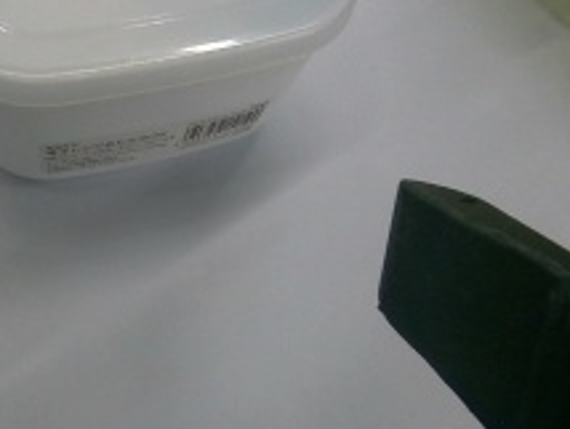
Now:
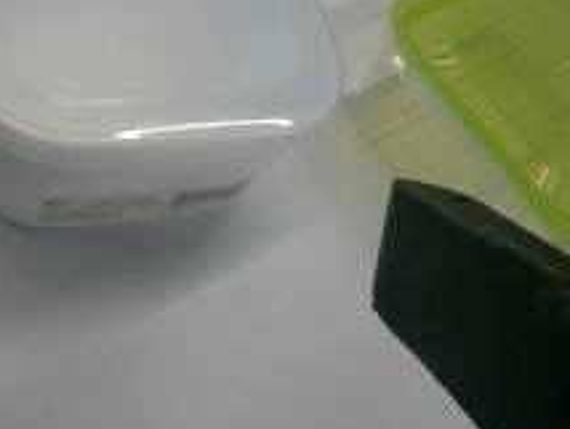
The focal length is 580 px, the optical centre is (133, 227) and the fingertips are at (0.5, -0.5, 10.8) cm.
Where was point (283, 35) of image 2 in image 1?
out of view
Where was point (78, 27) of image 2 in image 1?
out of view
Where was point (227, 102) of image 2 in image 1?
[229, 12]
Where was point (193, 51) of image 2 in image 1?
out of view
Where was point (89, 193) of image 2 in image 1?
[90, 135]
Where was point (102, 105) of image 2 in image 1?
[87, 35]
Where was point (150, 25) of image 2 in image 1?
out of view
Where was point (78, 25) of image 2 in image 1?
out of view
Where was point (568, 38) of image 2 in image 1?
out of view
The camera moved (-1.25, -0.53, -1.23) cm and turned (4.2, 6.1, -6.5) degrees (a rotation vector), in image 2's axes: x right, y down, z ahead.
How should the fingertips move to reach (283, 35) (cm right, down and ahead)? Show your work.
In image 1: out of view, so can't triangulate
Depth by eye: about 16.8 cm
Right of the camera = (x - centre x) * depth / focal length = (283 - 133) * 16.8 / 580 = 4.3 cm
Down from the camera = (y - centre y) * depth / focal length = (35 - 227) * 16.8 / 580 = -5.6 cm
Offset = (right, down, depth) - fingertips = (4.3, -5.6, 16.8) - (0.5, -0.5, 10.8) = (3.8, -5.1, 6.0) cm
If I closed now, would that point be between the fingertips? no
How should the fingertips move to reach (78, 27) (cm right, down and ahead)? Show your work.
In image 1: out of view, so can't triangulate
Depth by eye: about 15.2 cm
Right of the camera = (x - centre x) * depth / focal length = (78 - 133) * 15.2 / 580 = -1.4 cm
Down from the camera = (y - centre y) * depth / focal length = (27 - 227) * 15.2 / 580 = -5.2 cm
Offset = (right, down, depth) - fingertips = (-1.4, -5.2, 15.2) - (0.5, -0.5, 10.8) = (-1.9, -4.7, 4.4) cm
If I closed now, would that point be between the fingertips? no
